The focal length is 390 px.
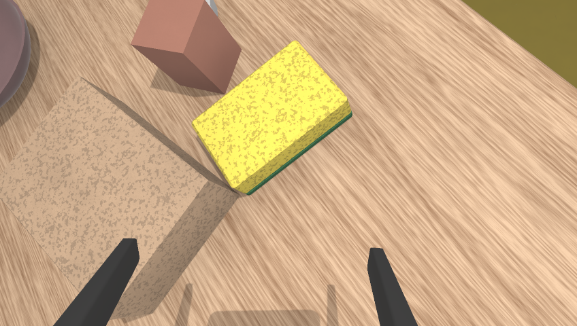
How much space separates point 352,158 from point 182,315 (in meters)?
0.157

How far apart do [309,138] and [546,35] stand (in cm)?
124.0

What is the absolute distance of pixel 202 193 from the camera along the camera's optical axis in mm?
236

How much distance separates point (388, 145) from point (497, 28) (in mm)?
105

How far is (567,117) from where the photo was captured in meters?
0.231

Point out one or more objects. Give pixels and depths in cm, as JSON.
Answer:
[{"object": "box", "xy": [112, 195], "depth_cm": 24.8}, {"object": "sponge", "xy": [271, 118], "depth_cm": 25.4}, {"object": "block", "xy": [188, 43], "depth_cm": 24.9}]

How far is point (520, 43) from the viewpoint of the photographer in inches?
46.66

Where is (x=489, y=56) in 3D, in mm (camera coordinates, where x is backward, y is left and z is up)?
(-254, -130, 69)

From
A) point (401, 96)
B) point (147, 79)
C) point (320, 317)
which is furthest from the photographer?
point (147, 79)

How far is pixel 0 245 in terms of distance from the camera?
0.328 m

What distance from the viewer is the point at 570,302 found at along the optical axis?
0.207 meters

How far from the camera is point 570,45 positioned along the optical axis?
3.751 ft

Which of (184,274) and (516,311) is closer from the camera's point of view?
(516,311)

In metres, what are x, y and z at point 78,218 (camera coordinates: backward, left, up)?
(-0.251, 0.134, -0.036)

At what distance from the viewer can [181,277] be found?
0.274 m

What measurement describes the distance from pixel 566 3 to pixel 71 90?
140.3 cm

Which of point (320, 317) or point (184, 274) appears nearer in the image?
point (320, 317)

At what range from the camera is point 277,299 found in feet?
0.824
